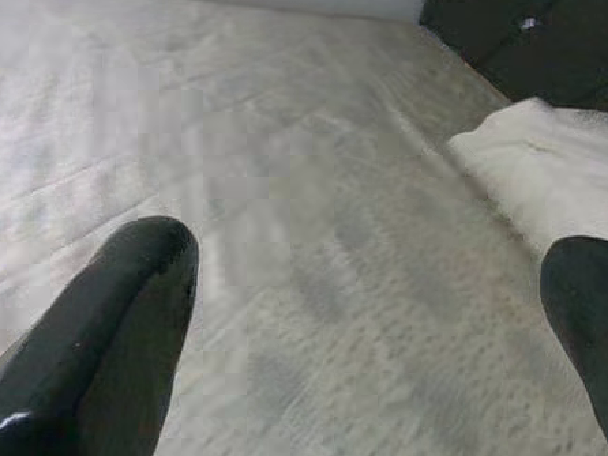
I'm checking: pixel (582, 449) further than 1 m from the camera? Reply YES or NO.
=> NO
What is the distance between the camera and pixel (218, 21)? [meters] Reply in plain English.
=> In this image, the depth of pixel (218, 21) is roughly 1.226 m.
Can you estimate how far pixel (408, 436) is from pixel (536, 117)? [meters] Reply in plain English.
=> The distance separating pixel (536, 117) and pixel (408, 436) is roughly 0.542 m.
